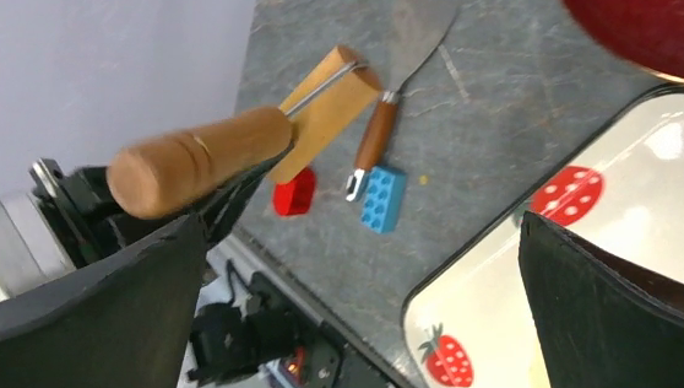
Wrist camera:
camera range gap the point at column 9, row 165 over the point at column 665, row 372 - 0.62 meters
the point at column 85, row 232 z-depth - 0.25 meters
the point at column 156, row 0 rearward offset from the point at column 324, row 140 - 0.39 meters
depth of the point at column 602, row 259 - 0.11 meters
